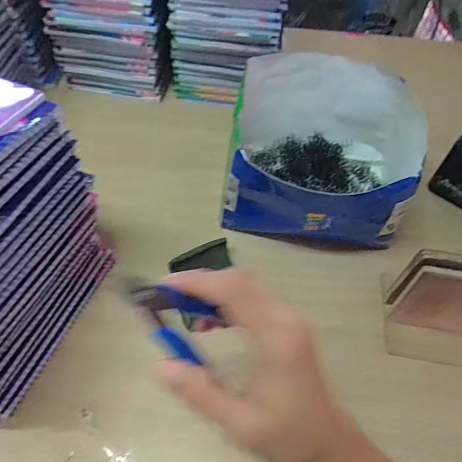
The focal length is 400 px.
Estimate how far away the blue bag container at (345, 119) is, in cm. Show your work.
Edges: (229, 151), (425, 151)
Actual span ≈ 24.0 cm
Span in the image = 425 - 229 = 196 px
Distance = focal length × actual span / span in the image = 400 × 24.0 / 196 = 49.0 cm
